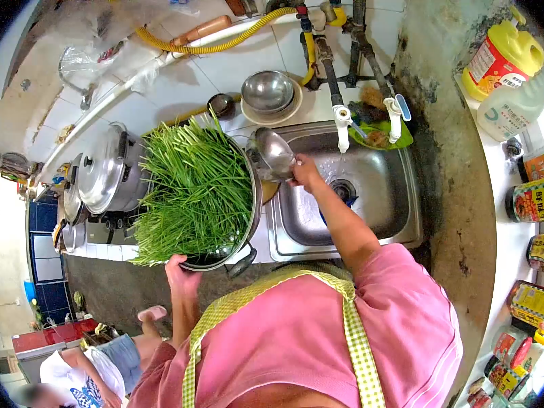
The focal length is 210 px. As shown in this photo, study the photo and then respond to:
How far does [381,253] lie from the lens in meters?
0.281

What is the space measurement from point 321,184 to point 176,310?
0.432 m

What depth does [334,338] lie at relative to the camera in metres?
0.167

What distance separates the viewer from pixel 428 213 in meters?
0.489

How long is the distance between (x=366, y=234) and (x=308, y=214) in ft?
1.264

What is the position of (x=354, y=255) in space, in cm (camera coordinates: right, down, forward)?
(15.8, 9.7, 37.0)

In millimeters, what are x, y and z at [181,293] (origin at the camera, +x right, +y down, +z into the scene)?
(-196, 191, 390)

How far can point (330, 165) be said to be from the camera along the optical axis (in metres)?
0.766

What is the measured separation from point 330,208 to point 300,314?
26.6 centimetres

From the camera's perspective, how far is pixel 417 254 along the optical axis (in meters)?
0.527

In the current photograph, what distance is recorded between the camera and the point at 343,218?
0.405 m

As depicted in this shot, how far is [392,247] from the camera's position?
28.6 centimetres

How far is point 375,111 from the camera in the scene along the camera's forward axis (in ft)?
1.835

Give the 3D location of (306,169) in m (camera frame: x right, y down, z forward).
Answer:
(0.082, -0.083, 0.489)

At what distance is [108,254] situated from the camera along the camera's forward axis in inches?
33.32

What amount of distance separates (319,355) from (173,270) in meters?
0.358
